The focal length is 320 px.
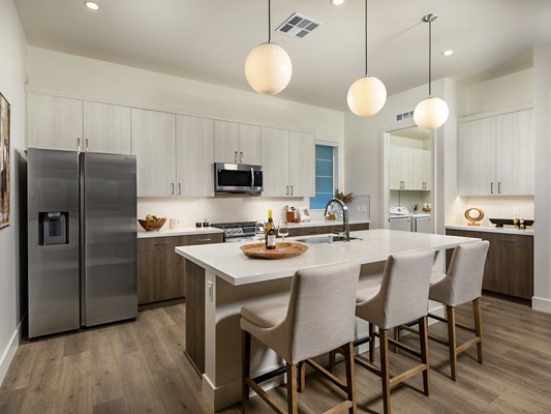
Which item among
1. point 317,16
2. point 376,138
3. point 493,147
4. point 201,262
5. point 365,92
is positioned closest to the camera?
point 201,262

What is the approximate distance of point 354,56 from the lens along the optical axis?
12.4 feet

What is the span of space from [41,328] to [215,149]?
108 inches

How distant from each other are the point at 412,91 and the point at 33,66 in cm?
496

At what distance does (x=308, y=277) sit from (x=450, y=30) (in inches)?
124

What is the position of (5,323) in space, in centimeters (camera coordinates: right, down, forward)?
(-205, 88, 244)

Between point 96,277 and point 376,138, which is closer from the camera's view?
point 96,277

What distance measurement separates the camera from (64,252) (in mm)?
3033

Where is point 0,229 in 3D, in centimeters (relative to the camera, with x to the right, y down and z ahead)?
(-187, 15, 219)

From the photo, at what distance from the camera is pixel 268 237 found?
2186 mm

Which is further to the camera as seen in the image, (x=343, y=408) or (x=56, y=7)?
(x=56, y=7)

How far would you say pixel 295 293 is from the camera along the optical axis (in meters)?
1.45

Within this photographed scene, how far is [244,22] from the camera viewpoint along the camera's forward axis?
9.98ft

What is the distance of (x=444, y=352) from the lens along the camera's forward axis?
261 centimetres

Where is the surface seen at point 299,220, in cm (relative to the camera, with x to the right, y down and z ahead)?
(39, 23, 530)

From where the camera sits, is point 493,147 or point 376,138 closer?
point 493,147

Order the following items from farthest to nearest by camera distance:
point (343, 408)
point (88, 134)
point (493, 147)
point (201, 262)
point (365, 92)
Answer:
point (493, 147)
point (88, 134)
point (365, 92)
point (201, 262)
point (343, 408)

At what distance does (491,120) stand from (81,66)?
5.26m

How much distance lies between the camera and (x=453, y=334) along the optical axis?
221cm

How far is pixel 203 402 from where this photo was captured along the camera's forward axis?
1992 mm

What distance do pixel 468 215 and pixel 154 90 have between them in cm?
476

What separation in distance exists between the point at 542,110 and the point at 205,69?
13.0ft

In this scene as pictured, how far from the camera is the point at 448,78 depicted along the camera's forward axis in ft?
14.6
